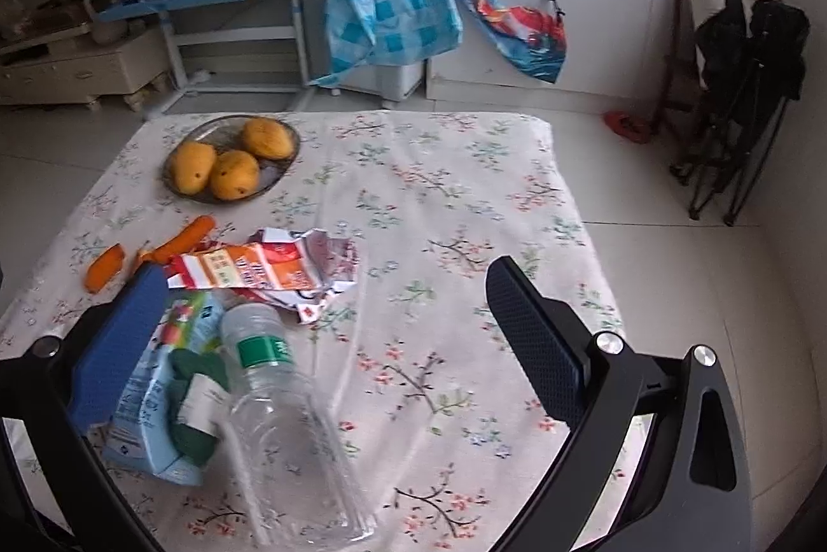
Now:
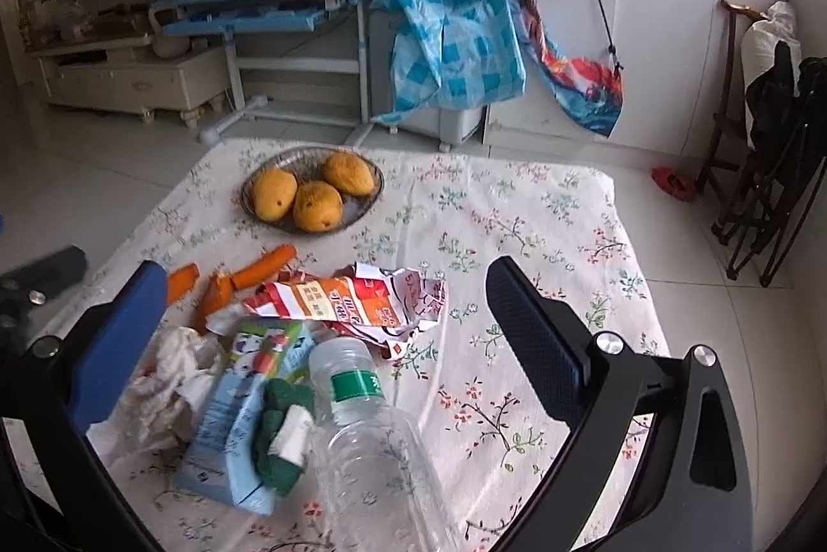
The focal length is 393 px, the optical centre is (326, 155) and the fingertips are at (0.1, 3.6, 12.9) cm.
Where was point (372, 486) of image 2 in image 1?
[295, 454]
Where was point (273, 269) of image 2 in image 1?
[193, 241]
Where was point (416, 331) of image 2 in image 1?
[330, 292]
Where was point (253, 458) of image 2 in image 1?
[169, 429]
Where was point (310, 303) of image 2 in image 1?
[216, 271]
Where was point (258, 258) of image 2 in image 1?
[179, 232]
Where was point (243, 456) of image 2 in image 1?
[158, 427]
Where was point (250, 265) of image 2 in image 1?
[171, 239]
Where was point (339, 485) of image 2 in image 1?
[263, 454]
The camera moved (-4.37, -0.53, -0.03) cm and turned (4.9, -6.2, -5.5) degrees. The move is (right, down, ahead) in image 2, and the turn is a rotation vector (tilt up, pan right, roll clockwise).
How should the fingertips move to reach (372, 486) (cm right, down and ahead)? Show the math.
In image 1: (295, 454)
Lens distortion: too large to triangulate
Depth ~ 16.6 cm
Right of the camera ~ 2.7 cm
Down from the camera ~ 19.3 cm
From the fingertips = (right, down, depth) - fingertips = (2.7, 19.3, 16.6) - (0.1, 3.6, 12.9) = (2.6, 15.7, 3.7) cm
If I closed now, would that point be between the fingertips? no
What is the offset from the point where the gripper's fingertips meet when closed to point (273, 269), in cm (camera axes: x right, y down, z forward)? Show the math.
In image 1: (193, 241)
Lens distortion: too large to triangulate
Depth ~ 33.1 cm
Right of the camera ~ -4.6 cm
Down from the camera ~ 10.0 cm
From the fingertips = (right, down, depth) - fingertips = (-4.6, 10.0, 33.1) - (0.1, 3.6, 12.9) = (-4.7, 6.4, 20.2) cm
If I closed now, would that point be between the fingertips? no
